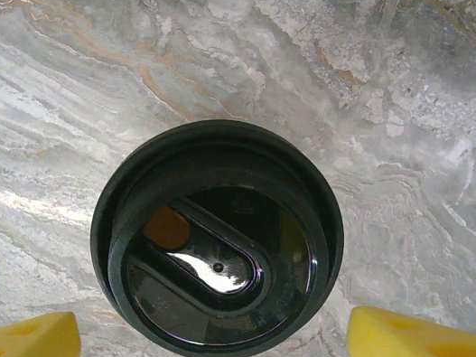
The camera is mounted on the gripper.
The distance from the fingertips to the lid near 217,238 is 27 mm.
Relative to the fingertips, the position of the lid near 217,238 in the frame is higher.
